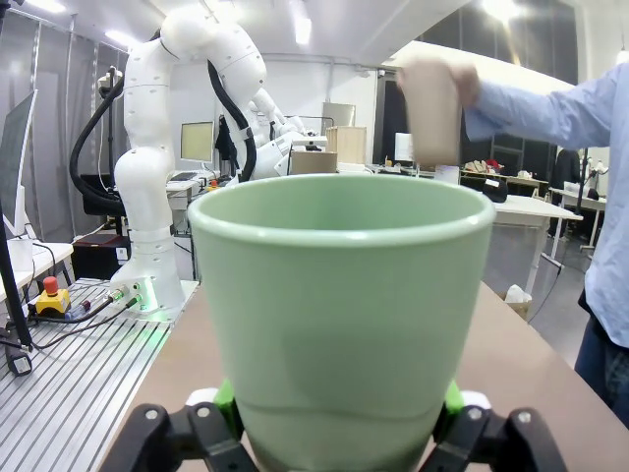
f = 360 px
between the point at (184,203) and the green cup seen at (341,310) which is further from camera My answer is the point at (184,203).
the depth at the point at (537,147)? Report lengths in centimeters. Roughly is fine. 585 centimeters, roughly.
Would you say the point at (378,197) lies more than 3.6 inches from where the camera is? Yes
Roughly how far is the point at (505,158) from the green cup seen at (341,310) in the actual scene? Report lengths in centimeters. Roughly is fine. About 717 centimeters.
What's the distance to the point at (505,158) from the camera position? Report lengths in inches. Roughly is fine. I'd say 235 inches.
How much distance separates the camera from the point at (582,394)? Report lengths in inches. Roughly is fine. Depth: 14 inches.
